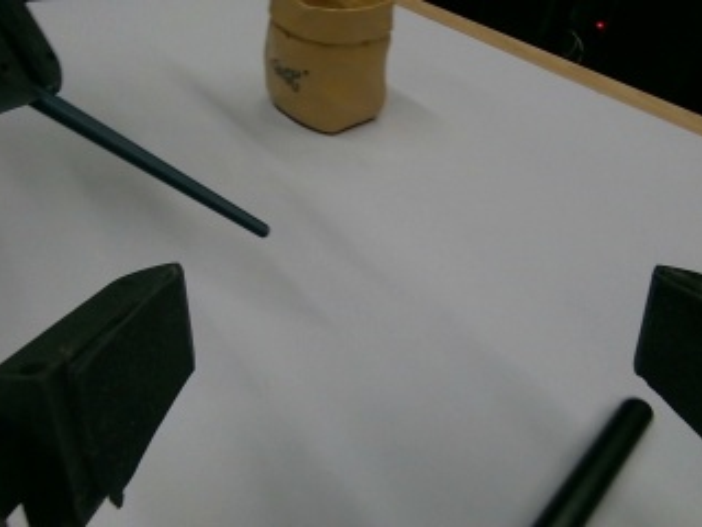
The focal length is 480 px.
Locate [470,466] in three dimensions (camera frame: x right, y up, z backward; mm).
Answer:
(41, -69, -160)

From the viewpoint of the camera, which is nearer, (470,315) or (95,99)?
(470,315)

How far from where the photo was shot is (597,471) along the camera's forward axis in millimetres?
148

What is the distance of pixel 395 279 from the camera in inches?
8.72

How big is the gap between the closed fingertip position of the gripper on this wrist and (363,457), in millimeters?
78

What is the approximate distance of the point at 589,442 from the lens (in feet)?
0.55

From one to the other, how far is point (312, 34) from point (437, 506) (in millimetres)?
244

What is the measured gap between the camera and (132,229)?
0.24 m

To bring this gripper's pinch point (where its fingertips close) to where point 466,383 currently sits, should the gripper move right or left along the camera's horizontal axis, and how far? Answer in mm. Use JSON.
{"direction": "right", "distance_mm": 32}

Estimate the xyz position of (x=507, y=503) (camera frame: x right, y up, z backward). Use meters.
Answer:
(0.051, -0.078, -0.152)

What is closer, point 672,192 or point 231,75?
point 672,192

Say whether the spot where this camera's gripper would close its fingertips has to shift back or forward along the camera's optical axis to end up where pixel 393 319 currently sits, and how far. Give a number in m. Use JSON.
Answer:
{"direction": "forward", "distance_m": 0.093}

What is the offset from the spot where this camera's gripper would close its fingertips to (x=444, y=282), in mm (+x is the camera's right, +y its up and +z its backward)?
(31, -2, -111)

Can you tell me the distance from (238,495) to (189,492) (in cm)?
1.5

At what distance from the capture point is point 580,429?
6.76 inches

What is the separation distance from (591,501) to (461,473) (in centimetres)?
4.0

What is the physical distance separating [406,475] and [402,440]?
1.2 cm

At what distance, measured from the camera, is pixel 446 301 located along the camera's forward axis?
0.700ft

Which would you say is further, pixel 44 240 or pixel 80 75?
pixel 80 75

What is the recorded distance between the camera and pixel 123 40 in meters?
0.40

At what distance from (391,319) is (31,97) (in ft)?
0.50

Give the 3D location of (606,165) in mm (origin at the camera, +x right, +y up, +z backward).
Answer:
(169, 65, -308)

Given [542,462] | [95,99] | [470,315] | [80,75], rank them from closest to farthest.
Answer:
1. [542,462]
2. [470,315]
3. [95,99]
4. [80,75]

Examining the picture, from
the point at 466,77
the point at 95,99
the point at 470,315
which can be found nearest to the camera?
the point at 470,315

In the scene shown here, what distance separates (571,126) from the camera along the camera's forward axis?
0.34 m

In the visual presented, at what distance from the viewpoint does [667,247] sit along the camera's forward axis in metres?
0.25

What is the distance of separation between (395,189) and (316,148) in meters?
0.06
